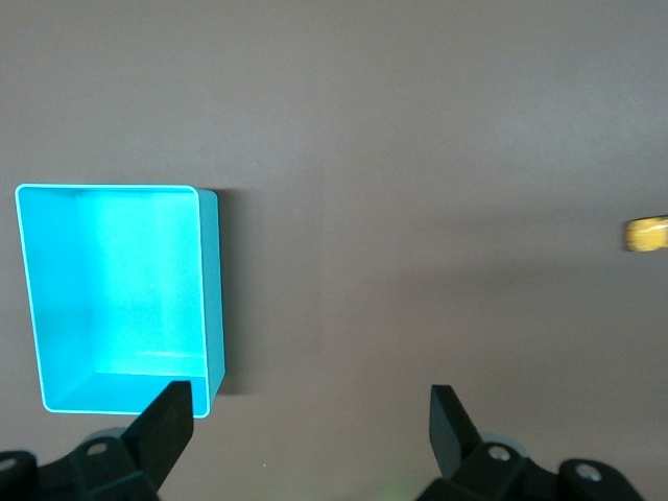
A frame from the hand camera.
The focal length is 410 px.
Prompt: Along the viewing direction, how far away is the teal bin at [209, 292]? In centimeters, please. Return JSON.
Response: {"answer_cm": 57.1}

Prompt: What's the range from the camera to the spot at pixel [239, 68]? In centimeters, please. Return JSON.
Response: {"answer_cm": 57.1}

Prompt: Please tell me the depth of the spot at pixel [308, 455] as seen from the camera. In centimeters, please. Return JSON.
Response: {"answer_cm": 67.6}

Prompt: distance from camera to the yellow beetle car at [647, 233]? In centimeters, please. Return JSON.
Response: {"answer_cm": 58.3}

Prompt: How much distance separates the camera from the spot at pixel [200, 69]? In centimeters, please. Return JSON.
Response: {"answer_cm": 57.3}

